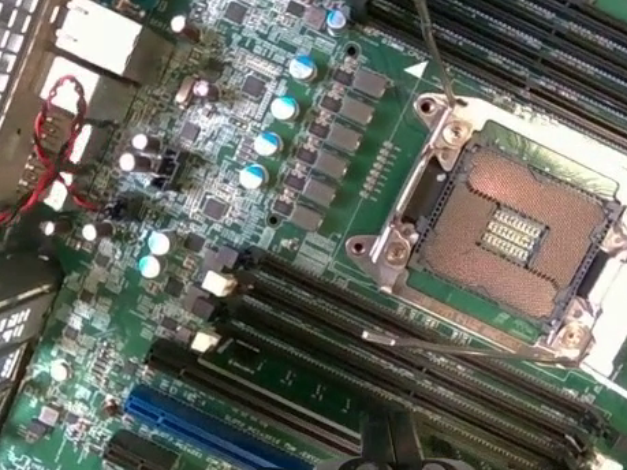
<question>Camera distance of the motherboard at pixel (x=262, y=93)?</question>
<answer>19.4 cm.</answer>
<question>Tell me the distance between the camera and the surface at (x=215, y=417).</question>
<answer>It's 21.2 cm away.</answer>
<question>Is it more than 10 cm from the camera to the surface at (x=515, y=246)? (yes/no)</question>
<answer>yes</answer>
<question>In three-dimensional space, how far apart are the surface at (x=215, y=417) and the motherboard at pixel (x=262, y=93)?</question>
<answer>About 12.5 cm, straight-line.</answer>
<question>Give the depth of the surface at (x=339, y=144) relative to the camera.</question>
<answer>I'd say 18.8 cm.</answer>
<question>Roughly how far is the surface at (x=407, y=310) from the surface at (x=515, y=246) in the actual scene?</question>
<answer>4.6 cm</answer>
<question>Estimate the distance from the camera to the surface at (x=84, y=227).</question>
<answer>The surface at (x=84, y=227) sits about 19.4 cm away.</answer>
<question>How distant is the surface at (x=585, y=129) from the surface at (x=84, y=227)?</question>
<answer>Roughly 18.0 cm in a straight line.</answer>
